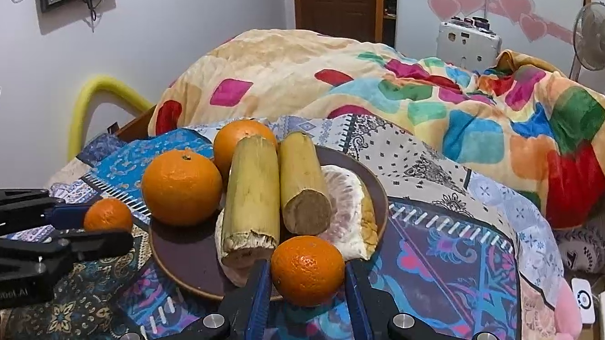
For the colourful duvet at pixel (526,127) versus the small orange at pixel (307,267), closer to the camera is the small orange.
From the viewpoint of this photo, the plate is 7.7 inches away.
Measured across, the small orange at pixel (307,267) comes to 1.2 inches.
